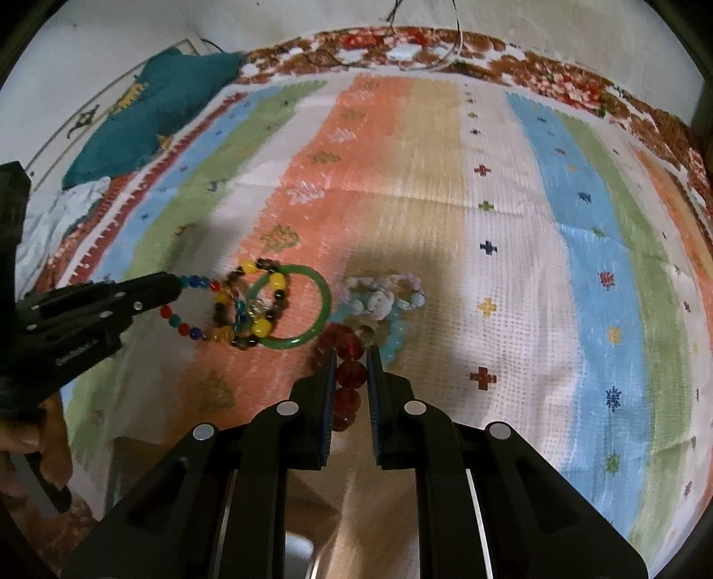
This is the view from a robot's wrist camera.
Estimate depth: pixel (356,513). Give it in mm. Somewhere near 135 mm.
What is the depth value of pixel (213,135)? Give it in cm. Estimated at 42 cm.
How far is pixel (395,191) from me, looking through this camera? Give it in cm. I'd say 27 cm.
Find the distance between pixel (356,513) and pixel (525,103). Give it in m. My estimate is 0.66 m.
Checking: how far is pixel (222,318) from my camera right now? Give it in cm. Close to 22 cm.
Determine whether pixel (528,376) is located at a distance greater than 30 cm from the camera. no
